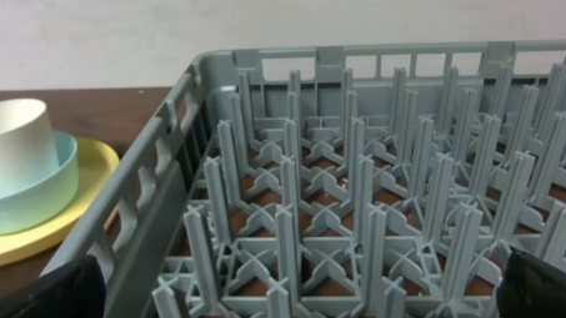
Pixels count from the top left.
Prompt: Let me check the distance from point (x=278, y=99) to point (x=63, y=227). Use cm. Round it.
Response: 25

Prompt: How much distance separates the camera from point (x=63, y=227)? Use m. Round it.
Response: 0.35

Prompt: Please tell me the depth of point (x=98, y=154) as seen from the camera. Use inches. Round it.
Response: 18

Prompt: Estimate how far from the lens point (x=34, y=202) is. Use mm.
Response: 351

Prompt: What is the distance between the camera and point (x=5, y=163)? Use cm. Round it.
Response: 35

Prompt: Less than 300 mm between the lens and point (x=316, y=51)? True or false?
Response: false

